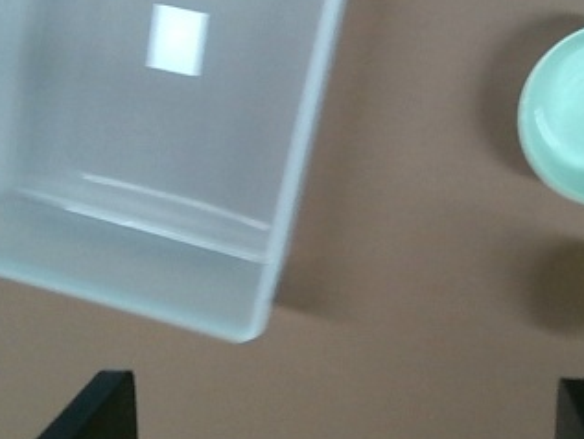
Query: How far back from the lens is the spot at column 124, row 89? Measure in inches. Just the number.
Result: 21.1
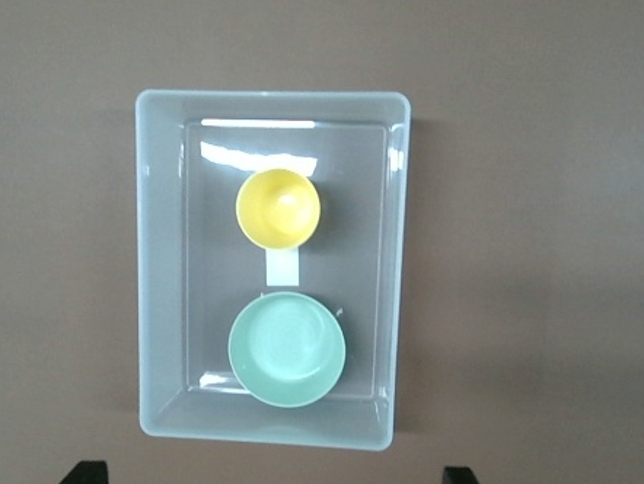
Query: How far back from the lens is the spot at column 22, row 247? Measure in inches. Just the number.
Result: 24.7
